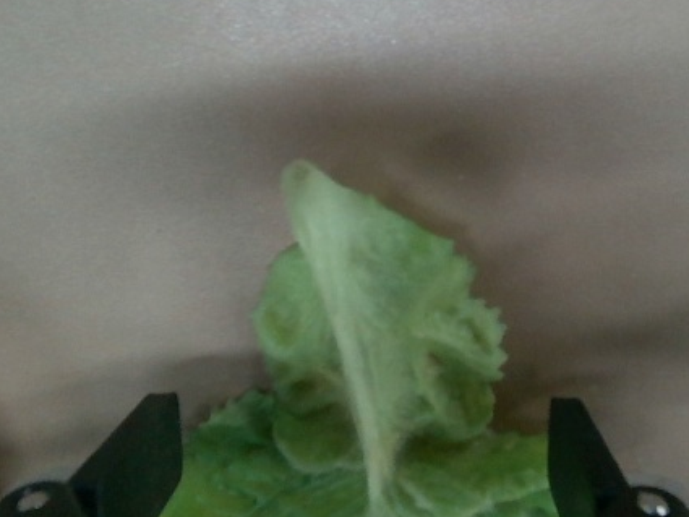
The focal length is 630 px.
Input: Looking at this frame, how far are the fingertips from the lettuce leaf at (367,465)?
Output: 0.013 m
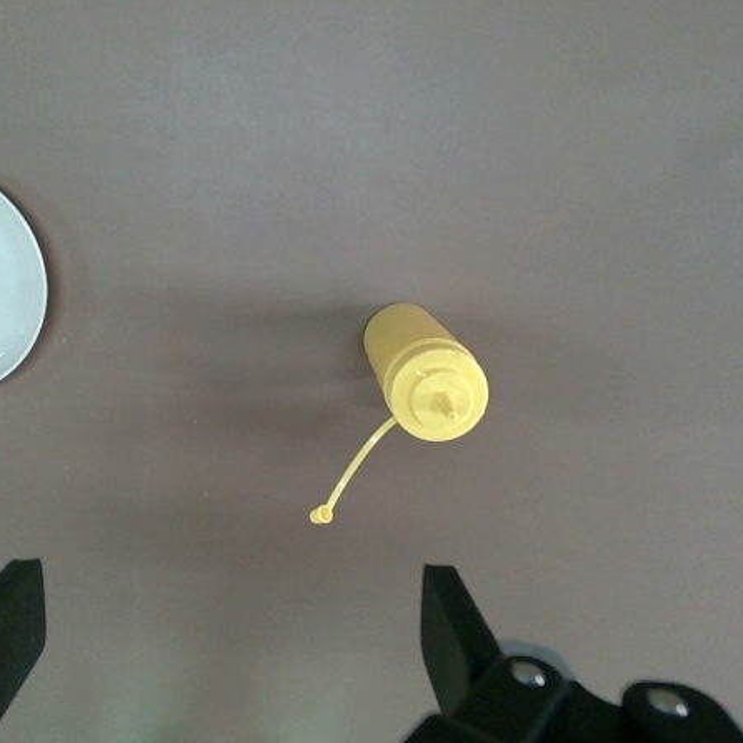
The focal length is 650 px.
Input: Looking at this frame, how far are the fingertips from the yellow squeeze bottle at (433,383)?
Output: 0.262 m
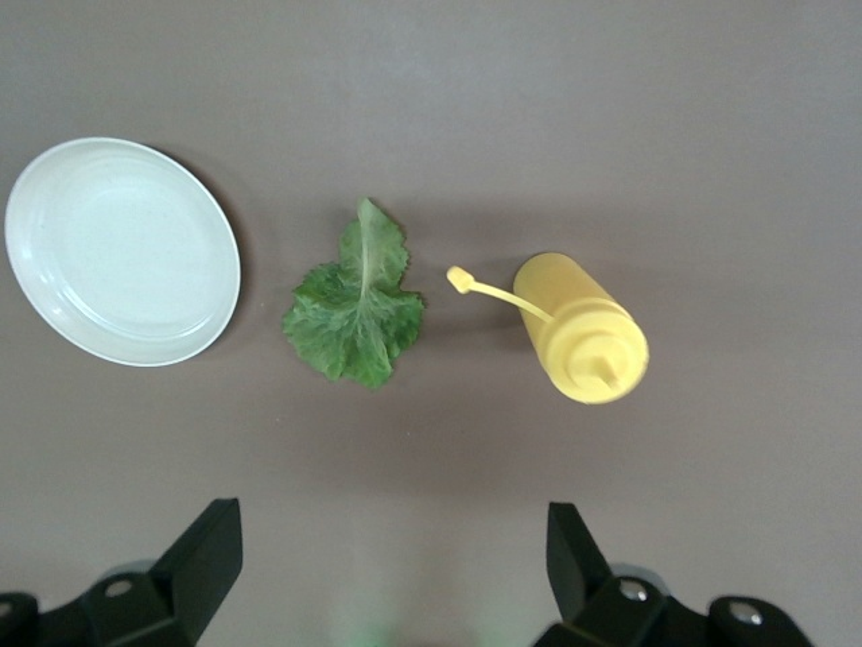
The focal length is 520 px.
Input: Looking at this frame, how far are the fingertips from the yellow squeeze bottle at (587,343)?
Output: 0.183 m
